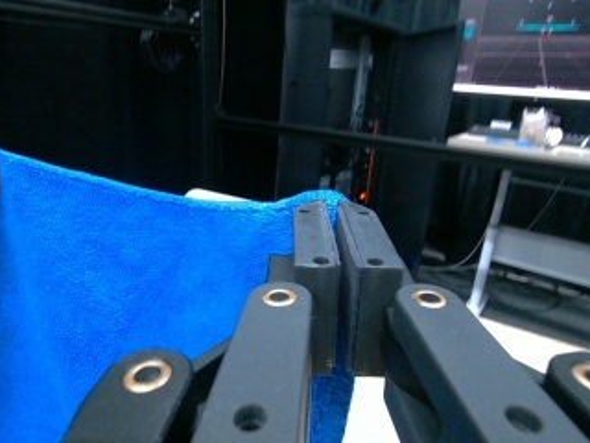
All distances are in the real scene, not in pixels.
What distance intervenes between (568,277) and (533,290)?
1.351ft

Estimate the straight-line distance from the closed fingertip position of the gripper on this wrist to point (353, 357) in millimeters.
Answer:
34

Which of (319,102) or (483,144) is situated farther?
(319,102)

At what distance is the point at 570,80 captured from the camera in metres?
1.298

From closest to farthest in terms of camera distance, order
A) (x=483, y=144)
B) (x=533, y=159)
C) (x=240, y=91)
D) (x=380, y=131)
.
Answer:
(x=533, y=159), (x=483, y=144), (x=240, y=91), (x=380, y=131)

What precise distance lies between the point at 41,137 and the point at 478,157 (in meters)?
1.229

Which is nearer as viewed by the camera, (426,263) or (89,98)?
(89,98)

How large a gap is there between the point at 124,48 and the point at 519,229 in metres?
1.539

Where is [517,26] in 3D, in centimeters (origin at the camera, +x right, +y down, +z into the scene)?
(74.6, -65.4, 133.0)

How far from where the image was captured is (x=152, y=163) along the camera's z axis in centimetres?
149.1

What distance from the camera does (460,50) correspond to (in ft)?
4.549

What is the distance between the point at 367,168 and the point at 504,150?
1065 mm

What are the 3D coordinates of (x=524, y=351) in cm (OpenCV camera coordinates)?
(25.8, 14.6, 44.4)

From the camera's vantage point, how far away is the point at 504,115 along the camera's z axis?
5.748 feet

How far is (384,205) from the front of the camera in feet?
6.666

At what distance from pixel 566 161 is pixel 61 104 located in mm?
1384

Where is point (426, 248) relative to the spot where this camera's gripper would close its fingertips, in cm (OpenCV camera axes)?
(67.7, 13.1, 196.6)

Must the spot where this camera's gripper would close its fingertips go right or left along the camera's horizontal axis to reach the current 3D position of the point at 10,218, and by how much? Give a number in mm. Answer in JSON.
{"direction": "left", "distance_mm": 157}

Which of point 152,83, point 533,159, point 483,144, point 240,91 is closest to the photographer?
point 533,159

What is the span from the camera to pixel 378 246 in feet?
0.287

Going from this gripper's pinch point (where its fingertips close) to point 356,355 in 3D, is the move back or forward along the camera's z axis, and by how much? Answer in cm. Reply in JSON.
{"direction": "back", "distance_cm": 2.9}

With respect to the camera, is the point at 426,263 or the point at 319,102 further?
the point at 426,263

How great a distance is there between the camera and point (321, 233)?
0.311ft

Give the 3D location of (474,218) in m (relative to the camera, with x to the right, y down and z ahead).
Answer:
(0.860, -0.013, 1.903)

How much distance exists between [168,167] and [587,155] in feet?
4.477

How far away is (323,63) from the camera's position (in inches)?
59.13

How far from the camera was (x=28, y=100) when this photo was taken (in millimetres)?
1126
